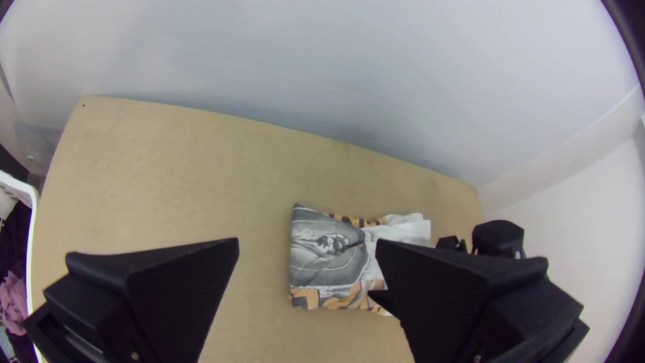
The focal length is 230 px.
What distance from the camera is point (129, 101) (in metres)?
0.33

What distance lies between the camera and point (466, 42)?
263 mm

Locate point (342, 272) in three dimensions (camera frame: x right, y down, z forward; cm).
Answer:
(5.2, 12.3, 31.1)

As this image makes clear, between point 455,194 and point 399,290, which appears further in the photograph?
point 455,194

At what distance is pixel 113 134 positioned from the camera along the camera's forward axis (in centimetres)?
30.5

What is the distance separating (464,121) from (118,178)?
739 mm

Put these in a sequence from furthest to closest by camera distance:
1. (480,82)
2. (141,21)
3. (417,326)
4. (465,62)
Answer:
(480,82) > (465,62) > (141,21) > (417,326)

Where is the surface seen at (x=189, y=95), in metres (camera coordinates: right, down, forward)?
(-0.221, -0.171, 0.377)

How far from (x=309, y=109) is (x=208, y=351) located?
1.530 feet

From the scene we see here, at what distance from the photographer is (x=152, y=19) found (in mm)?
217

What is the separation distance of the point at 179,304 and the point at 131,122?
0.42 meters

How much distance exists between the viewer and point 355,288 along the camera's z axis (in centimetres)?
30.2

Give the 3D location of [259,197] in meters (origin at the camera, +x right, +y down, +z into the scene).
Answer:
(-0.078, 0.020, 0.379)

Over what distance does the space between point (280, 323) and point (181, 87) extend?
1.447 feet

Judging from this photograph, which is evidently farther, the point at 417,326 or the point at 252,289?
the point at 252,289

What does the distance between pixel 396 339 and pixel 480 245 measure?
0.29 m

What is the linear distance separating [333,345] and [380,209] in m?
0.29

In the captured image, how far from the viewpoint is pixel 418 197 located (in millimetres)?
535

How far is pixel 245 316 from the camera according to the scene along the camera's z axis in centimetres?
30.1

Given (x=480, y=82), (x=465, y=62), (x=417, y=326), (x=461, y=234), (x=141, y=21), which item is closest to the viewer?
(x=417, y=326)

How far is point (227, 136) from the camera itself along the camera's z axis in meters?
0.40

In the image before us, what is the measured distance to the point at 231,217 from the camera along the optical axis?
35.0 cm
